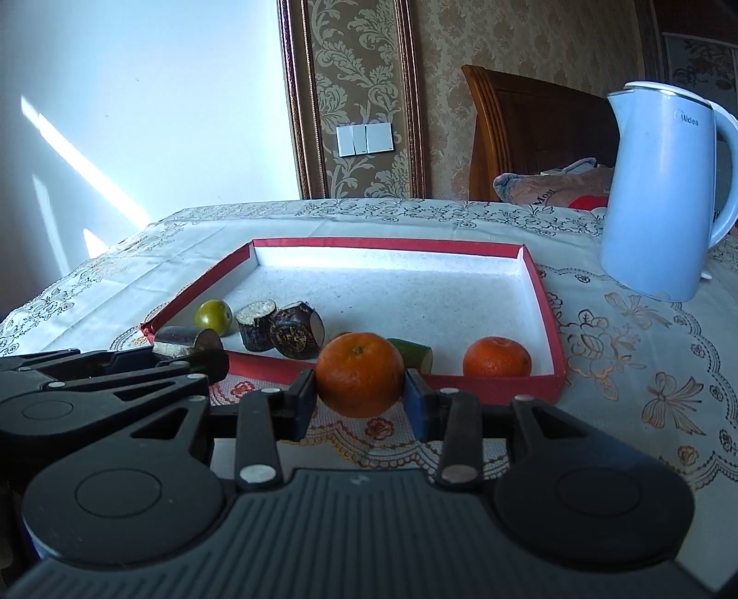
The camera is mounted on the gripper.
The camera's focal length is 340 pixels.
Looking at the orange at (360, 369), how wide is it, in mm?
36 mm.

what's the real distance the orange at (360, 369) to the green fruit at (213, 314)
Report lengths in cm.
19.4 cm.

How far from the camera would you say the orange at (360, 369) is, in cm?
13.2 cm.

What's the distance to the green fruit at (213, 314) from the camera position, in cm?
28.0 cm.

